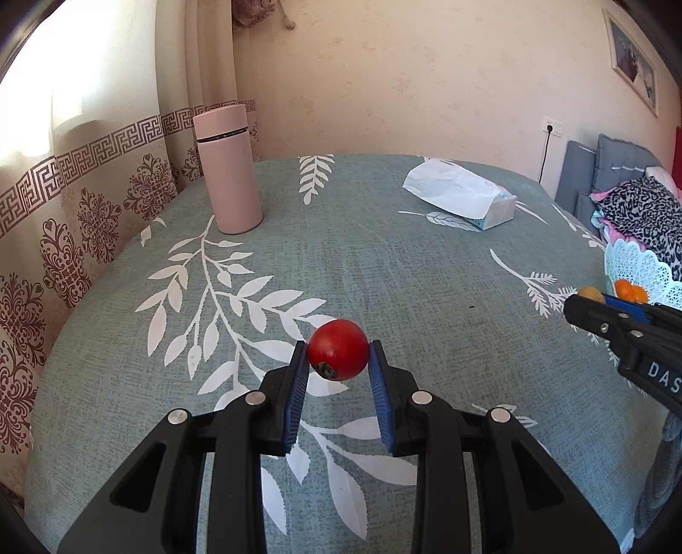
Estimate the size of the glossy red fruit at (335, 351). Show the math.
Real span ≈ 2.8 cm
Endpoints: (310, 364), (366, 337)
Span in the image = √((366 - 310)² + (364 - 337)²) = 62 px
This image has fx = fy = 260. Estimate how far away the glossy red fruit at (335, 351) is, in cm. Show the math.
Distance = focal length × real span / span in the image = 260 × 2.8 / 62 = 11.7 cm
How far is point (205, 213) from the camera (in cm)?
36.3
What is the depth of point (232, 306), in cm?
21.9
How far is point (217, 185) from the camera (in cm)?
27.6
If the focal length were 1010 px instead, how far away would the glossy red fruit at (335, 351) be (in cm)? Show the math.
Distance = focal length × real span / span in the image = 1010 × 2.8 / 62 = 45.6 cm
